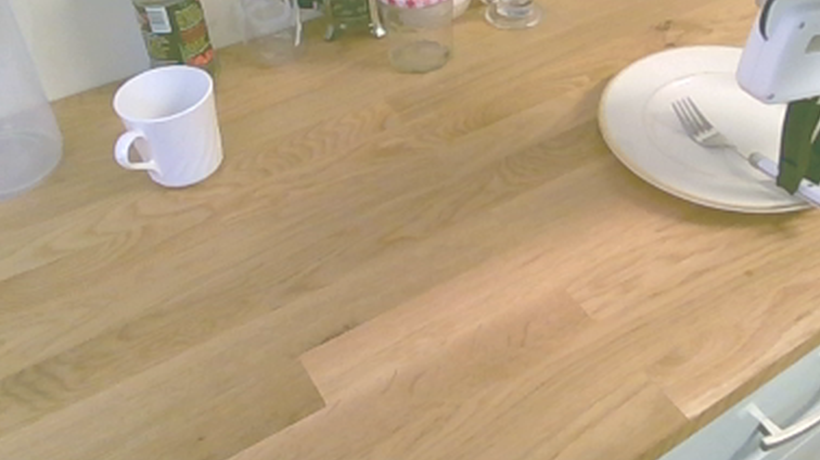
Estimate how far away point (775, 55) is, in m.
0.60
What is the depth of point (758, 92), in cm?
61.5
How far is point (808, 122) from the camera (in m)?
0.67
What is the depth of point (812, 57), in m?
0.62
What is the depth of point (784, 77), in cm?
61.5
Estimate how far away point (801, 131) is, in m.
0.68
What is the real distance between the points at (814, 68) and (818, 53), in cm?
1.2
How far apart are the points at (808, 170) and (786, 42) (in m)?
0.15
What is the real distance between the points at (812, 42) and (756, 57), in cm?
4.4
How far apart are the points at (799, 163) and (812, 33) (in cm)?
13.0
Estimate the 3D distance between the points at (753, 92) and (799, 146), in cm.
10.1
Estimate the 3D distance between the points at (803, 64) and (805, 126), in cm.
7.7
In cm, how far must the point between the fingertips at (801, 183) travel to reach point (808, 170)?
2.8
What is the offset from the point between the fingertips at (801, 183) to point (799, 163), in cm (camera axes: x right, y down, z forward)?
-1.1, -1.8, -2.6
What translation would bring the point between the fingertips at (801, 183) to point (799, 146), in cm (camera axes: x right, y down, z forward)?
-1.3, -3.3, -3.2
